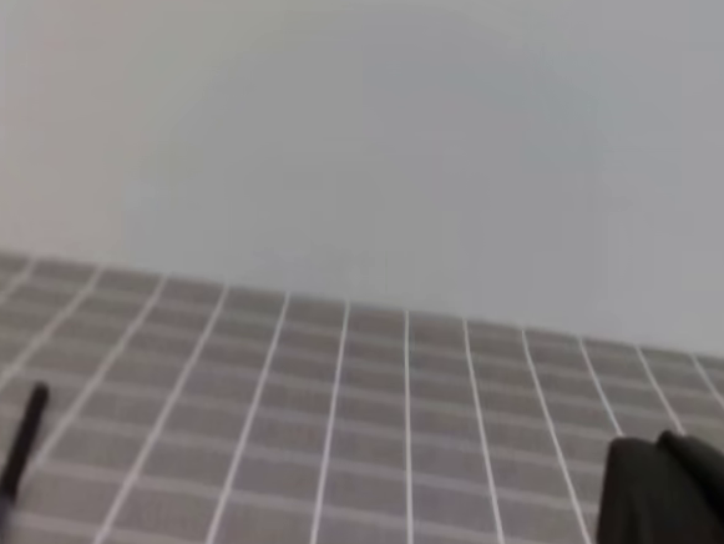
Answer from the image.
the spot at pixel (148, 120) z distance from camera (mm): 542
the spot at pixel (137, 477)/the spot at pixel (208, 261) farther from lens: spot at pixel (208, 261)
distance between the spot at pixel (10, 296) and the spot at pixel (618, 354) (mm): 461
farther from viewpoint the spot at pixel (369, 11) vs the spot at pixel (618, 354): spot at pixel (618, 354)
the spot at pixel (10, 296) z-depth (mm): 524
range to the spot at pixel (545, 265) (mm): 597
